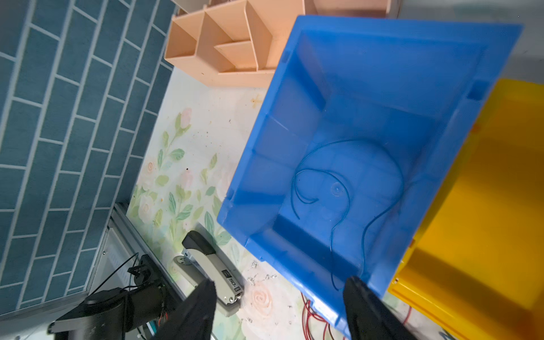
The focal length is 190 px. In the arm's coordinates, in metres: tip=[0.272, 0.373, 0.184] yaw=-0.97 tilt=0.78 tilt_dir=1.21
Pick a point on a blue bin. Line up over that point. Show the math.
Blue bin: at (386, 86)
Where the gripper would land: (342, 239)
Offset right in the picture ≈ 0.059 m
Offset up in the picture ≈ 0.148 m
Picture right, in the arm's axes = (cos(yaw), sin(yaw)) = (cos(-0.97), sin(-0.97)) = (0.565, -0.825)
Picture up, in the arm's axes = (-sin(yaw), cos(yaw)) = (0.825, 0.565)
Move = offset right * picture right + offset up * picture up = 0.059 * (0.565, -0.825) + 0.148 * (0.825, 0.565) = (0.155, 0.035) m
Target = tip + move = (0.272, 0.373) + (0.155, 0.035) = (0.427, 0.408) m
Length of the move = sqrt(0.155^2 + 0.035^2) = 0.159 m
Already lined up (within 0.02 m)? 0.159 >= 0.02, so no
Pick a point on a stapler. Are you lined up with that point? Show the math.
Stapler: at (199, 265)
Where the gripper would land: (342, 239)
Offset right in the picture ≈ -0.233 m
Offset up in the picture ≈ -0.056 m
Picture right, in the arm's axes = (cos(yaw), sin(yaw)) = (cos(-0.97), sin(-0.97)) = (0.565, -0.825)
Picture up, in the arm's axes = (-sin(yaw), cos(yaw)) = (0.825, 0.565)
Move = offset right * picture right + offset up * picture up = -0.233 * (0.565, -0.825) + (-0.056) * (0.825, 0.565) = (-0.178, 0.161) m
Target = tip + move = (0.272, 0.373) + (-0.178, 0.161) = (0.094, 0.534) m
Length of the move = sqrt((-0.178)^2 + 0.161^2) = 0.240 m
Lined up (within 0.02 m)? 0.240 >= 0.02, so no
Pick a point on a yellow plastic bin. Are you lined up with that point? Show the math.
Yellow plastic bin: at (469, 276)
Where the gripper would land: (342, 239)
Offset right in the picture ≈ 0.115 m
Offset up in the picture ≈ -0.024 m
Picture right, in the arm's axes = (cos(yaw), sin(yaw)) = (cos(-0.97), sin(-0.97)) = (0.565, -0.825)
Picture up, in the arm's axes = (-sin(yaw), cos(yaw)) = (0.825, 0.565)
Move = offset right * picture right + offset up * picture up = 0.115 * (0.565, -0.825) + (-0.024) * (0.825, 0.565) = (0.045, -0.108) m
Target = tip + move = (0.272, 0.373) + (0.045, -0.108) = (0.317, 0.265) m
Length of the move = sqrt(0.045^2 + (-0.108)^2) = 0.117 m
Lined up (within 0.02 m)? 0.117 >= 0.02, so no
